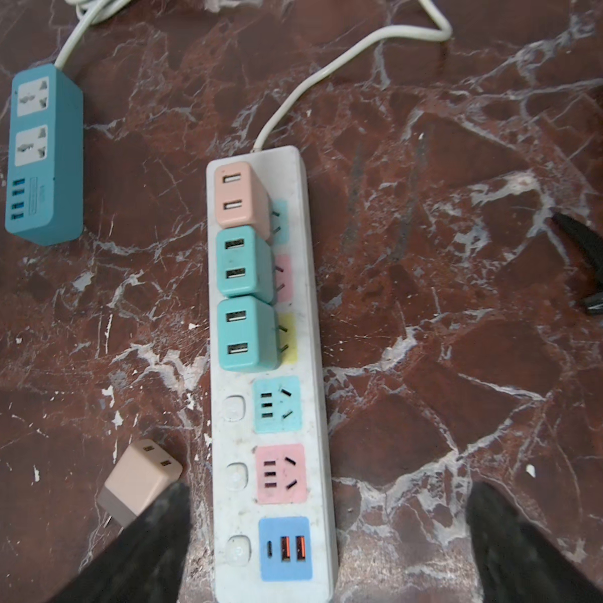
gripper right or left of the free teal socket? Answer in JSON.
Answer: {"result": "right"}
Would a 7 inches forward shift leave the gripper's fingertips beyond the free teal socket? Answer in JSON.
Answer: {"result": true}
